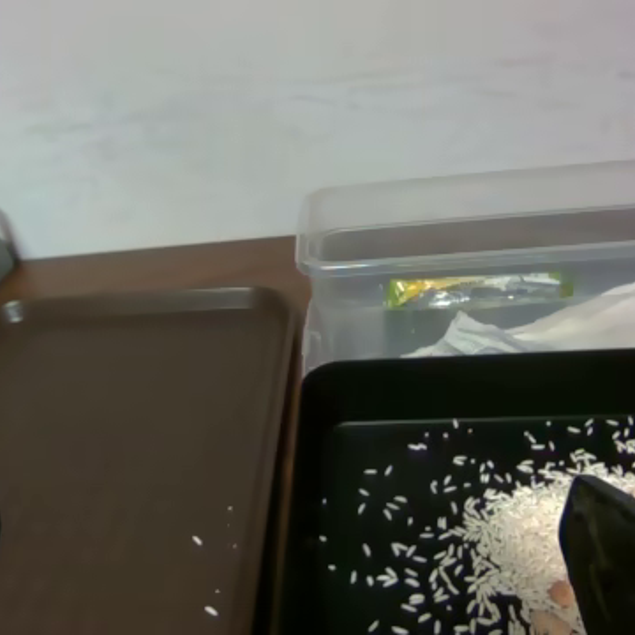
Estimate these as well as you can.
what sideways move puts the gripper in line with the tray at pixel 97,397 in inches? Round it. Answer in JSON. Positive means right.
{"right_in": -5}
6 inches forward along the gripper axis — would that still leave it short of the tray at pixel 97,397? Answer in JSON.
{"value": true}
